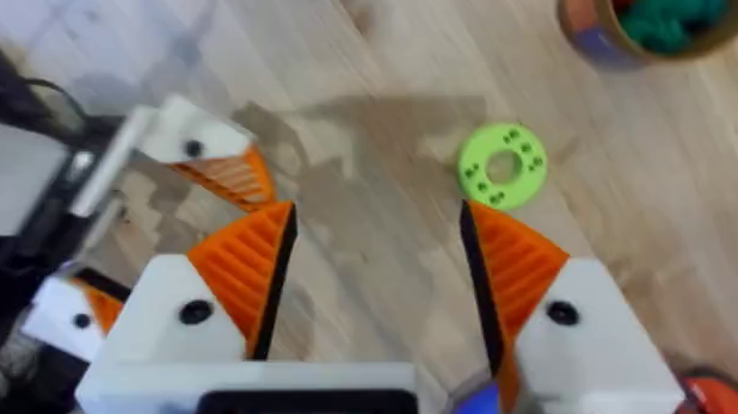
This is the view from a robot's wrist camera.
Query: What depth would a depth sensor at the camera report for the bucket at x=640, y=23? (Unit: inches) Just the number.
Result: 14.5
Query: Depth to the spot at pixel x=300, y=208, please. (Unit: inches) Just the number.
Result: 17.8
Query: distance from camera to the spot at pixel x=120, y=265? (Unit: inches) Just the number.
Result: 17.9
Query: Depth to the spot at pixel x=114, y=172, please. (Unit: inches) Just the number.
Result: 9.6
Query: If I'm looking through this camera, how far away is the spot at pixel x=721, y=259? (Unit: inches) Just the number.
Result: 19.2
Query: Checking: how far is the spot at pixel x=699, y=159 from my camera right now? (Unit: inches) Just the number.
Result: 18.1
